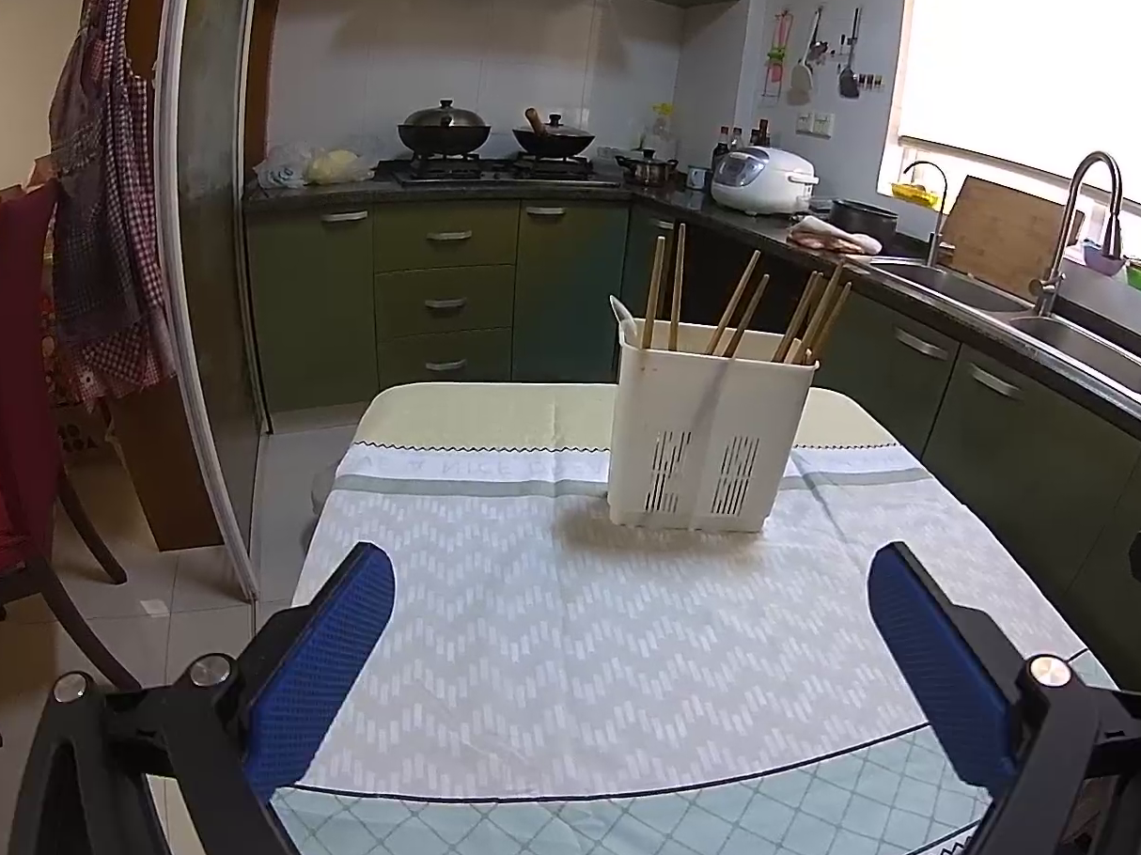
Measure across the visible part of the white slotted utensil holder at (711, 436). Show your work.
Actual size ≈ 13.9 cm
Opposite edges: (615, 410), (790, 449)
Size in pixels = sqrt((790 - 615)^2 + (449 - 410)^2) = 179 px
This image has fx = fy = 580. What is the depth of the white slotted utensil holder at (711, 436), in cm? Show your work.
Depth = focal length * actual size / size in pixels = 580 * 13.9 / 179 = 45.0 cm
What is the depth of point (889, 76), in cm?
153.1
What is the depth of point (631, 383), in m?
0.407
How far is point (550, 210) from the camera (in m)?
1.819
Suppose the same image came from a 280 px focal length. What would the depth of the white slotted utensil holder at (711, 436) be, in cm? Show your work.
Depth = focal length * actual size / size in pixels = 280 * 13.9 / 179 = 21.7 cm
